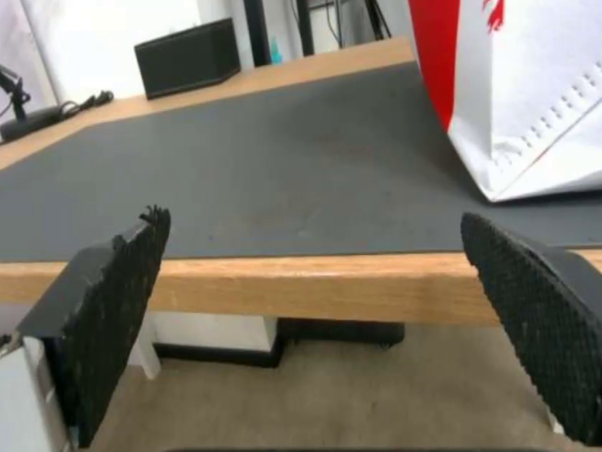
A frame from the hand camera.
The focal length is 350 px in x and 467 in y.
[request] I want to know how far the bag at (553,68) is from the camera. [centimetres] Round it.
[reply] 19
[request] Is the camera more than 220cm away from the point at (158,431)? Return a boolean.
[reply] False
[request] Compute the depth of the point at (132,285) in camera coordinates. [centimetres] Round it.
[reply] 10
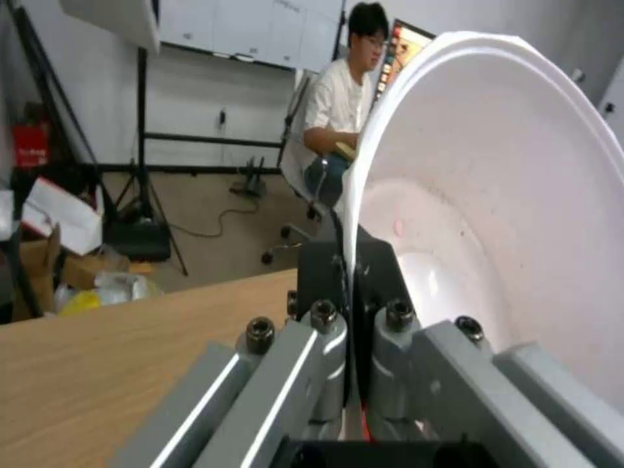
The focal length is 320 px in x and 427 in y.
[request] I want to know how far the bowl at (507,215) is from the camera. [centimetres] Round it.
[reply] 22
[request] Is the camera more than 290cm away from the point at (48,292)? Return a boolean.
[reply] False
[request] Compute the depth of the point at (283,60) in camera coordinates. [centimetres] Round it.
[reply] 278
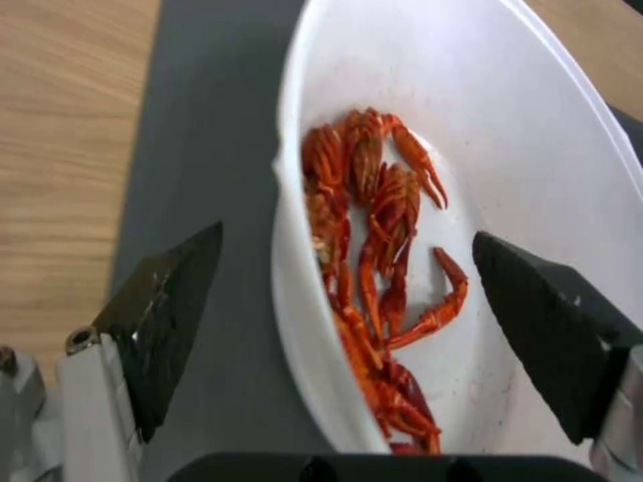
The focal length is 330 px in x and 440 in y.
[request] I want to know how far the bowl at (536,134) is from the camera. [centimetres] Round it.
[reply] 21
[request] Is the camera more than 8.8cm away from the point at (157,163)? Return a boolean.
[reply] True
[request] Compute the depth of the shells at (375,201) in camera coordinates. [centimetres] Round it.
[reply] 19
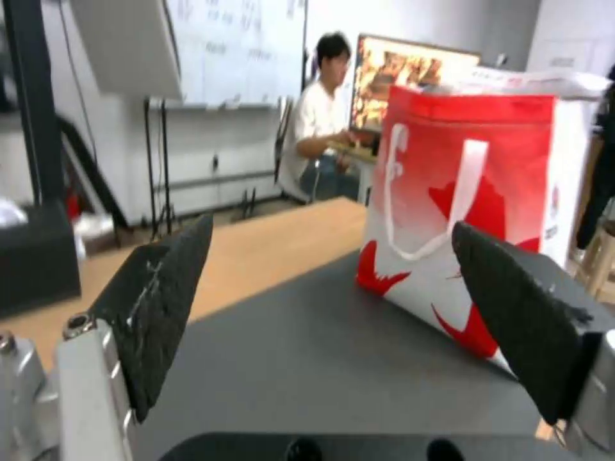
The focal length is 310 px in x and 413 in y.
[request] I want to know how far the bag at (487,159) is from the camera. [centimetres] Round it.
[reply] 37
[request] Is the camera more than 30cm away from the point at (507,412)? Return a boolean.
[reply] True
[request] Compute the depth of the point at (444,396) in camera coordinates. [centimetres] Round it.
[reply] 41
